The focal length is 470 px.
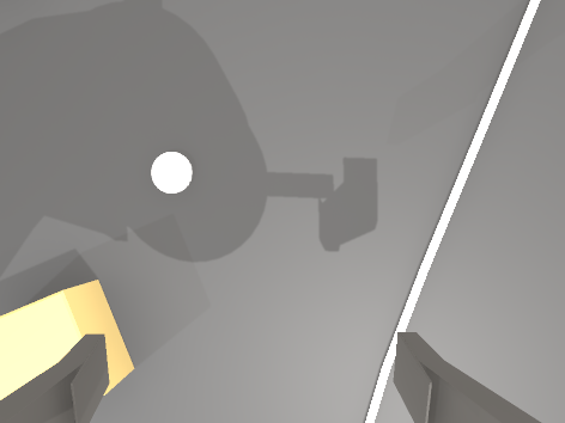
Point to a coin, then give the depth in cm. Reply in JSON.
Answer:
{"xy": [171, 172], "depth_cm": 24.0}

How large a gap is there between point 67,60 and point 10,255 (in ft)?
0.360

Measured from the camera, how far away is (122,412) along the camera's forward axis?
24.1 cm

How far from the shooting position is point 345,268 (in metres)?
0.237

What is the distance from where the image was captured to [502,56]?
0.235 metres

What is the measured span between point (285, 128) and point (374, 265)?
0.271ft

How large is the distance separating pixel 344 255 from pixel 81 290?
5.16 inches

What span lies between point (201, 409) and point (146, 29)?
201 millimetres

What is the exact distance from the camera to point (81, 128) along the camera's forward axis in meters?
0.244

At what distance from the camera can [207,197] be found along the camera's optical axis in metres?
0.241

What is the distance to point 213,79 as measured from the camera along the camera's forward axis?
0.241 meters

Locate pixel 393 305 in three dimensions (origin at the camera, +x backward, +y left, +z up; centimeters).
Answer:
(-23.6, -5.5, -4.7)

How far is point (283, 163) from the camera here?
239 millimetres

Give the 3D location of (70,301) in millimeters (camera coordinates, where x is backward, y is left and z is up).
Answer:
(-206, 97, -41)

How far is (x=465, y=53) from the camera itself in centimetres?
23.6

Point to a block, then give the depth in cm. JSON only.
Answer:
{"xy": [46, 338], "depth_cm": 20.3}
